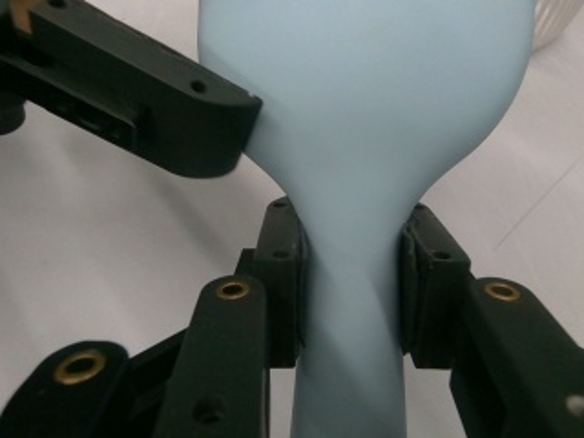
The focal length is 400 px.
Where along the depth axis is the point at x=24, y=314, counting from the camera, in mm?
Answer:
186 mm.
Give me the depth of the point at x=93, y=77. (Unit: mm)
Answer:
76 mm.
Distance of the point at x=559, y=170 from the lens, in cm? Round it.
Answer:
21 cm.
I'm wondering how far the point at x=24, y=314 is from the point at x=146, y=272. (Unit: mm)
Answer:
56 mm.
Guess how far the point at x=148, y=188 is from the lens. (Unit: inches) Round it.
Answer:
9 in.
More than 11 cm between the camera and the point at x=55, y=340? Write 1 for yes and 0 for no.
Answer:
1
